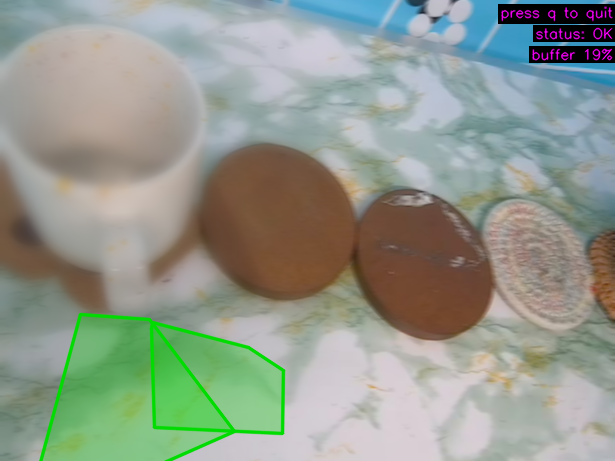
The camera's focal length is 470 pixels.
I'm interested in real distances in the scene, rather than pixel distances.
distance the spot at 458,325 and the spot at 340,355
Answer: Estimated: 8.7 cm.
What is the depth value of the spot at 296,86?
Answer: Maybe 40.1 cm.
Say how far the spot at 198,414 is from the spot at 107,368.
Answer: Somewhere around 5.5 cm.
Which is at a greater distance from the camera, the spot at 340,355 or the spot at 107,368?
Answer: The spot at 340,355 is further.
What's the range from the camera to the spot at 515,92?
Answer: I'd say 48.8 cm.
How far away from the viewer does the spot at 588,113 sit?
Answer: 51.0 cm.
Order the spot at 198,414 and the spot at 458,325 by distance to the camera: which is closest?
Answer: Looks like the spot at 198,414.
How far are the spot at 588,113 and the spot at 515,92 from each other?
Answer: roughly 9.0 cm
